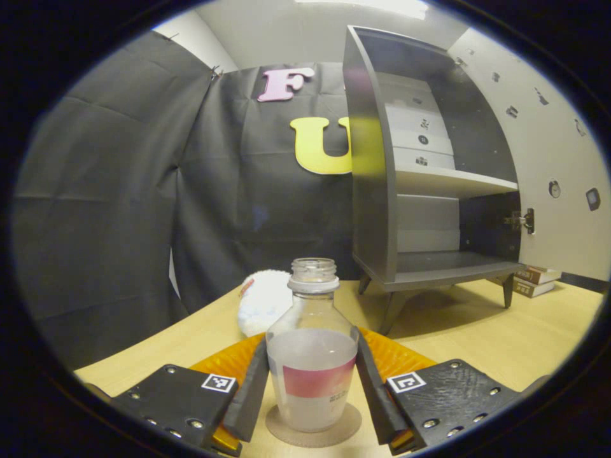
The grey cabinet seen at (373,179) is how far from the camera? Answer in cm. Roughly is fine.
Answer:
37
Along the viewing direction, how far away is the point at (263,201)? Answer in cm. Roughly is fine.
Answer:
75
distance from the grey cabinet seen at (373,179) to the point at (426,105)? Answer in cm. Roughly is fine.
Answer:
60
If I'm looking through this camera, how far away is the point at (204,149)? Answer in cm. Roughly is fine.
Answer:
77
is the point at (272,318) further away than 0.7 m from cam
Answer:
No.
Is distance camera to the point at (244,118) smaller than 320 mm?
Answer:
No.
